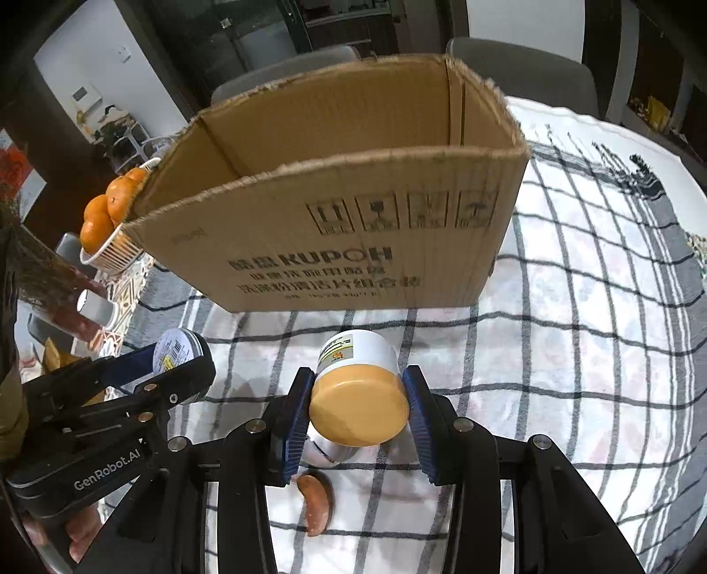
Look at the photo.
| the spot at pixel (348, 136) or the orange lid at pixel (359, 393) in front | orange lid at pixel (359, 393) |
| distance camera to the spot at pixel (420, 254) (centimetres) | 14.1 |
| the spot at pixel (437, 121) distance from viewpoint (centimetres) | 19.1 |
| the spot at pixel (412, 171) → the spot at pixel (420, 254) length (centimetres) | 5.7 |
